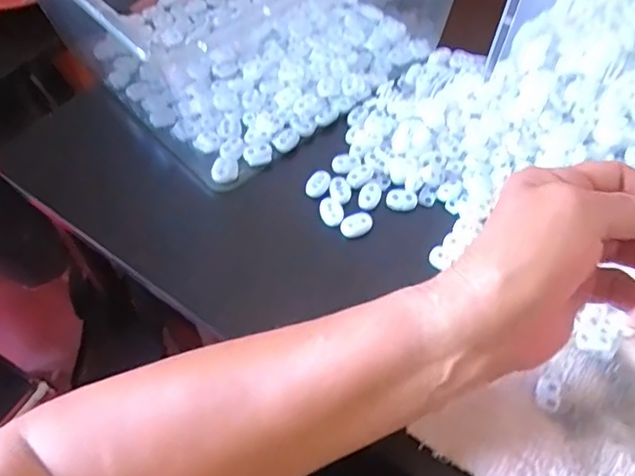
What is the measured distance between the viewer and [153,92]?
18.86 inches

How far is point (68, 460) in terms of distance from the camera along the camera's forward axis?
25.0cm

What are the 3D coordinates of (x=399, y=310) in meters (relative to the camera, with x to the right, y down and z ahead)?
(0.037, 0.033, 0.245)

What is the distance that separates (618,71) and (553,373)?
24.1 cm

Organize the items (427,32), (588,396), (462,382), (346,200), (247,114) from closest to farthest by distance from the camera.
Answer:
1. (462,382)
2. (588,396)
3. (346,200)
4. (247,114)
5. (427,32)

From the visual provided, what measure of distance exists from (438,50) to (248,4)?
0.657ft

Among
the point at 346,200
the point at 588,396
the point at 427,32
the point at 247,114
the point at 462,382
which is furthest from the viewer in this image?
the point at 427,32

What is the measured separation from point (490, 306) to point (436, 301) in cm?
2.3

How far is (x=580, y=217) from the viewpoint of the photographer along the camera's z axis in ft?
0.756

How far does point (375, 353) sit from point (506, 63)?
29.8 cm

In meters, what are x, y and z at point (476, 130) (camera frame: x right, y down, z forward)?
(0.122, -0.082, 0.415)

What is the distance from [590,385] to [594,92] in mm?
226

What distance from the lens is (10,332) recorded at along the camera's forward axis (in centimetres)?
109.8

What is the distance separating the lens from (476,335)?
232 mm

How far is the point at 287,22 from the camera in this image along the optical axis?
0.510 m

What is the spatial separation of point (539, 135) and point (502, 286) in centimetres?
22.3

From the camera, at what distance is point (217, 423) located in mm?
246

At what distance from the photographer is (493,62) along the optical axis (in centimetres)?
42.9

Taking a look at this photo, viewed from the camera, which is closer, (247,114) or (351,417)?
(351,417)

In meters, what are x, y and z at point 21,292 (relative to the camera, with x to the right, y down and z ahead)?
(-0.593, 0.108, 1.084)

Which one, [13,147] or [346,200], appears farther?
[13,147]

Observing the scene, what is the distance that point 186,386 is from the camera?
0.261 meters

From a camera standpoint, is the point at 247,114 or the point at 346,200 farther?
the point at 247,114
